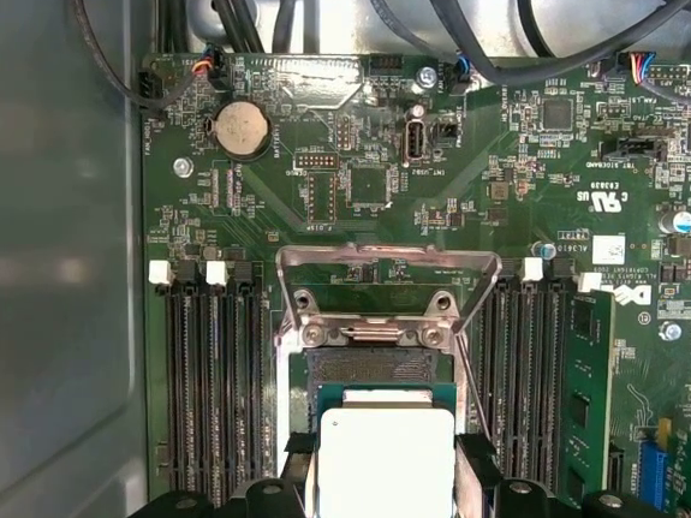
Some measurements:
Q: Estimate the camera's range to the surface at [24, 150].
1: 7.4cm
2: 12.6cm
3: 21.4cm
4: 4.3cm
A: 2
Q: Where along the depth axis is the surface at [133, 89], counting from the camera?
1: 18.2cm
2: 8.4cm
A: 1
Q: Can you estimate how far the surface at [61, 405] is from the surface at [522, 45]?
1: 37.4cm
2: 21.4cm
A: 2
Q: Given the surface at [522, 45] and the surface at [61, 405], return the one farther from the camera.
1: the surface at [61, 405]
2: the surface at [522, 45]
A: 2
